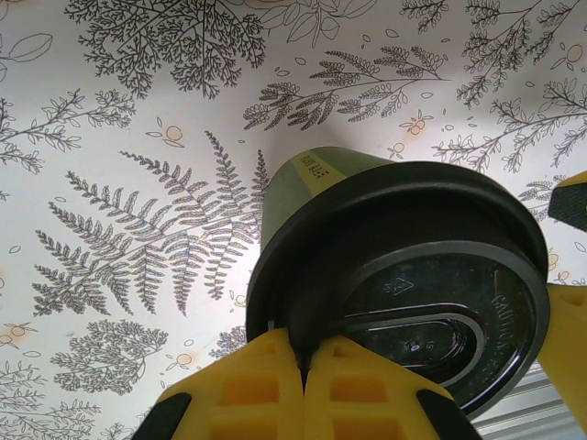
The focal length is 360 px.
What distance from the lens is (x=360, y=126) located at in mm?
192

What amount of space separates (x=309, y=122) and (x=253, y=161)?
0.036 meters

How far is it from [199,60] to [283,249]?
0.404 feet

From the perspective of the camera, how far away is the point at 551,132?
0.211 meters

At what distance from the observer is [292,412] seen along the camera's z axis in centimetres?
5.9

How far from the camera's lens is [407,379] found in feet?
0.220

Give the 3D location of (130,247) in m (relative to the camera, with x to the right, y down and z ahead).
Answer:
(-0.092, 0.015, 0.197)

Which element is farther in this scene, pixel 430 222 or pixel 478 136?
pixel 478 136

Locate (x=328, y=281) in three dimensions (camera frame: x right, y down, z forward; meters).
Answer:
(0.007, 0.014, 0.079)

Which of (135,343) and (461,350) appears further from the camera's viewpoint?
(135,343)

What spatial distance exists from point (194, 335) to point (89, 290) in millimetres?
68

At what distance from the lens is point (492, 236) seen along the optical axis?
0.271ft

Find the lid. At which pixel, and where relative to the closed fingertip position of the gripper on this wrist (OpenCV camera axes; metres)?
(431,302), offset (0.032, -0.014, -0.004)

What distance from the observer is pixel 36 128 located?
0.168 meters

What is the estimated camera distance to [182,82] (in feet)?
0.559

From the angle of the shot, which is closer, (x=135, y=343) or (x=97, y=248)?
(x=97, y=248)

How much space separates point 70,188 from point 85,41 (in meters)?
0.071

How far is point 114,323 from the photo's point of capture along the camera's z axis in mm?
213
